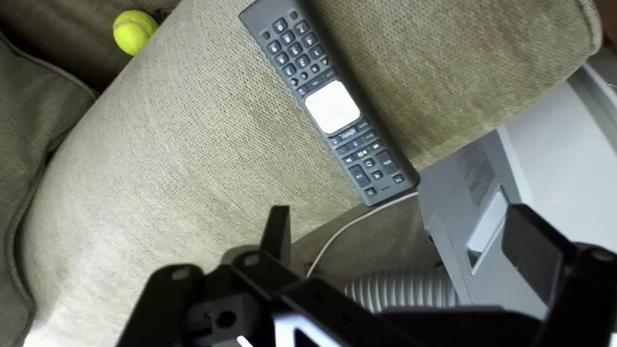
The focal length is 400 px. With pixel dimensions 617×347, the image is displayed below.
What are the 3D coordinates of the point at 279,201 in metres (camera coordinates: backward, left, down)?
(-0.390, 0.028, 0.027)

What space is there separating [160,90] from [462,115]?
0.276m

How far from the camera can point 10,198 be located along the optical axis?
52.4 cm

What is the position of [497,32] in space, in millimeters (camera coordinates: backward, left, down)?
(-280, -136, -101)

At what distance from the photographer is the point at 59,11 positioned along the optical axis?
57.1 centimetres

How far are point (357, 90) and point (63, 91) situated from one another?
18.13 inches

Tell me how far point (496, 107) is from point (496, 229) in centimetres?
16.4

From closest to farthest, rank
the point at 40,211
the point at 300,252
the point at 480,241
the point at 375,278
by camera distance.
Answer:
the point at 480,241, the point at 40,211, the point at 375,278, the point at 300,252

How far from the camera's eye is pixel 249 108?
343 millimetres

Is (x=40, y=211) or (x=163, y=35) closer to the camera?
(x=163, y=35)

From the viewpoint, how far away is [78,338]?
1.846 feet

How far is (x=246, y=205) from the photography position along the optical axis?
0.397 m

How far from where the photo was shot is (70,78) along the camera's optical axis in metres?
0.571

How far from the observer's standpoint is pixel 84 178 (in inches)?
18.08

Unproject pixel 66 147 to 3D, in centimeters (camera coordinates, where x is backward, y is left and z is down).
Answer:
(-50.0, 29.4, -3.2)

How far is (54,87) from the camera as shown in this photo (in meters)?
0.558

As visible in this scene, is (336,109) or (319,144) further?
(319,144)

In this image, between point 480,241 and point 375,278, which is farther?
point 375,278

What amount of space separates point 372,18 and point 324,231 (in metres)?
1.118

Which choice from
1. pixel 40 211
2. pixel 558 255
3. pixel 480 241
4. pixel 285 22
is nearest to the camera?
pixel 558 255

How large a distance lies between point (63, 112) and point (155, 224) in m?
0.254

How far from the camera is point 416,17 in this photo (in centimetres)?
28.3

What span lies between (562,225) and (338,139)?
0.198 meters
